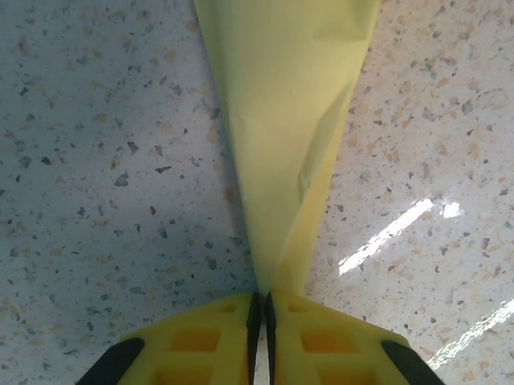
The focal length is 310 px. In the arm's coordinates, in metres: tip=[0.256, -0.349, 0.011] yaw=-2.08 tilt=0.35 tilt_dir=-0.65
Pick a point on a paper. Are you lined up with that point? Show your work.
Paper: pixel (286, 58)
Spot straight below the gripper: (261, 306)
Error right in the picture ≈ 0.006 m
Error up in the picture ≈ 0.071 m
Picture right, in the arm's axes = (cos(yaw), sin(yaw)) = (cos(-2.08), sin(-2.08)) = (-0.487, -0.873)
Picture up, in the arm's axes = (-sin(yaw), cos(yaw)) = (0.873, -0.487)
Move = error right * picture right + error up * picture up = 0.006 * (-0.487, -0.873) + 0.071 * (0.873, -0.487) = (0.059, -0.040) m
Target = tip + move = (0.256, -0.349) + (0.059, -0.040) = (0.315, -0.389) m
Distance to move = sqrt(0.059^2 + (-0.040)^2) = 0.071 m
Lined up (within 0.02 m)? 0.071 >= 0.02, so no
